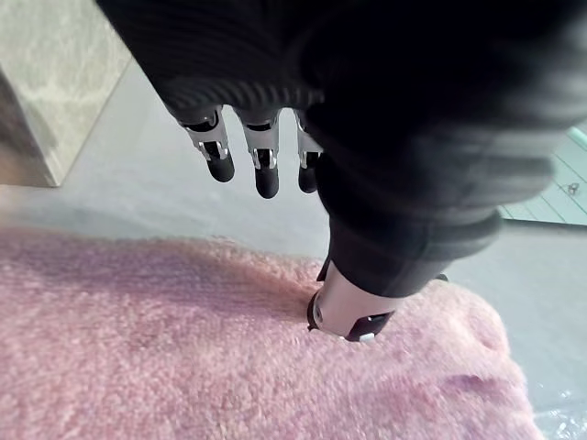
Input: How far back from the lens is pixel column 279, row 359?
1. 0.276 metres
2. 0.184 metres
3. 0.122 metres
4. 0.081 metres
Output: 3.
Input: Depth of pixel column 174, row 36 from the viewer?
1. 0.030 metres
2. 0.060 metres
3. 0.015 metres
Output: 2.
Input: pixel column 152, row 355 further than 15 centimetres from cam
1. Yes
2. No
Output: 2.
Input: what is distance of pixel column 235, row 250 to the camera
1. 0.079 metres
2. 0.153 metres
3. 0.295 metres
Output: 2.
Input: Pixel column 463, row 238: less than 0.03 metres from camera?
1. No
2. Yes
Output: 1.
